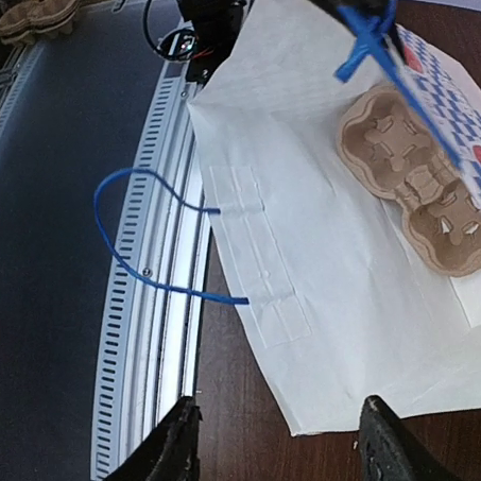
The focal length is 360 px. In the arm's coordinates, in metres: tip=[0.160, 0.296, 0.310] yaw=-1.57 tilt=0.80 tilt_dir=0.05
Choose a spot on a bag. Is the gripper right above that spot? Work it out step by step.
Bag: at (349, 321)
Spot straight below the gripper: (290, 386)
Offset right in the image ≈ 0.047 m
Offset up in the image ≈ 0.048 m
Image right, in the arm's axes = (cos(yaw), sin(yaw)) = (cos(-1.57), sin(-1.57)) = (0.001, -1.000)
Image up, in the arm's axes = (-sin(yaw), cos(yaw)) = (1.000, 0.001)
Move = offset right · image right + offset up · image up = 0.047 · (0.001, -1.000) + 0.048 · (1.000, 0.001) = (0.048, -0.047) m
New position = tip + move = (0.160, 0.296) + (0.048, -0.047) = (0.208, 0.249) m
Distance to move = √(0.048² + (-0.047)²) = 0.067 m
Lined up (within 0.02 m)? 0.067 ≥ 0.02, so no
